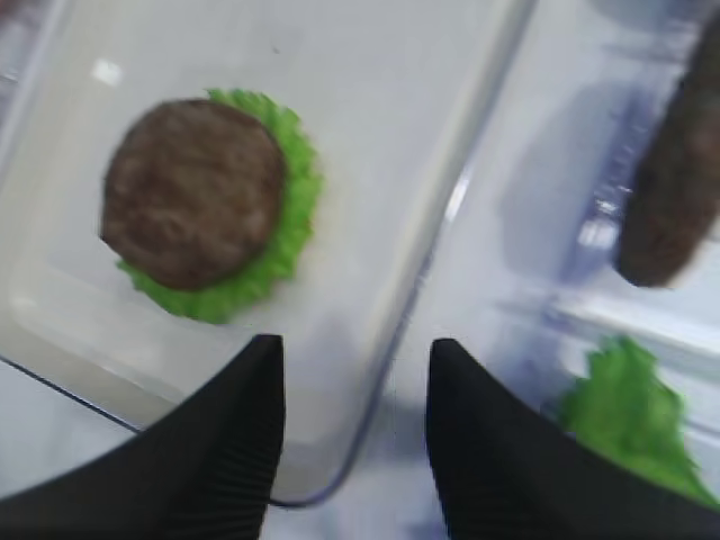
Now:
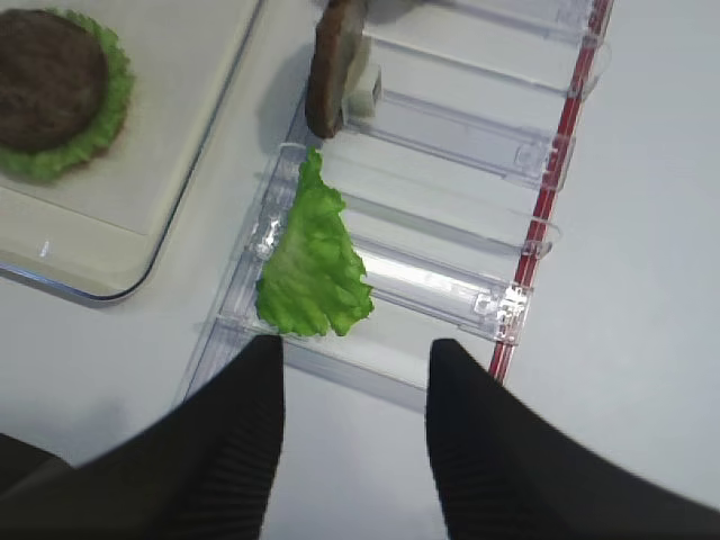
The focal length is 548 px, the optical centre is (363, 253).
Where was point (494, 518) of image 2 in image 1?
on the gripper
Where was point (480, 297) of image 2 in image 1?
out of view
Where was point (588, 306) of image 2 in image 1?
out of view
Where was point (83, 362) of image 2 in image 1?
out of view
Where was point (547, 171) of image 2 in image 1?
out of view
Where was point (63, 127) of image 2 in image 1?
[230, 262]
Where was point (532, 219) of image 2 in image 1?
out of view
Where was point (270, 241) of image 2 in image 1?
hidden
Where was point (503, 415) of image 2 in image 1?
on the gripper
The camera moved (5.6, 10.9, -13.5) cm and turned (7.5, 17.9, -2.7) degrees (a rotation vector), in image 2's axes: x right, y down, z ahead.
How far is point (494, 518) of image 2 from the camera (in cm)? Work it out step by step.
Same point in image 1: it moves with the camera, so can't triangulate
Depth by eye ≈ 7.4 cm
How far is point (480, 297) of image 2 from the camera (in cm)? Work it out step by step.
Same point in image 1: out of view, so can't triangulate
Depth by eye ≈ 35.7 cm
